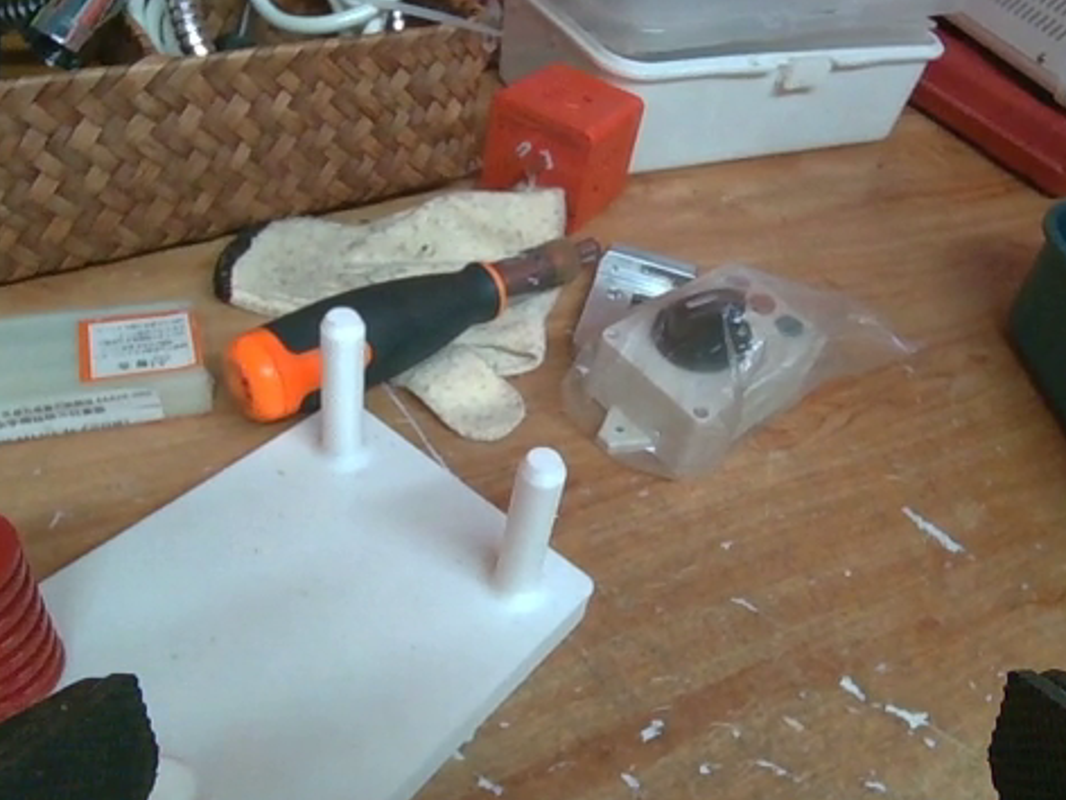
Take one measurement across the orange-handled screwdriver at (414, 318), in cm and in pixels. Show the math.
True size ≈ 3.1 cm
Opposite edges: (400, 282), (430, 355)
Size in the image = √((430 − 400)² + (355 − 282)²) = 79 px
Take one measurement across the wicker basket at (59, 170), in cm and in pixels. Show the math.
True size ≈ 7.9 cm
Opposite edges: (156, 57), (179, 243)
Size in the image = √((179 − 156)² + (243 − 57)²) = 187 px
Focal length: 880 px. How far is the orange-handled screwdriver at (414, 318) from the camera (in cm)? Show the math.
Depth = focal length × true size ÷ size in the image = 880 × 3.1 ÷ 79 = 34.5 cm
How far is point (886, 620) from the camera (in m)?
0.318
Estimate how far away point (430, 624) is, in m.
0.268
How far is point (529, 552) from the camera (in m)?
0.264
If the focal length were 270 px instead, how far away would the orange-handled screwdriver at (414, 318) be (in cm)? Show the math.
Depth = focal length × true size ÷ size in the image = 270 × 3.1 ÷ 79 = 10.6 cm
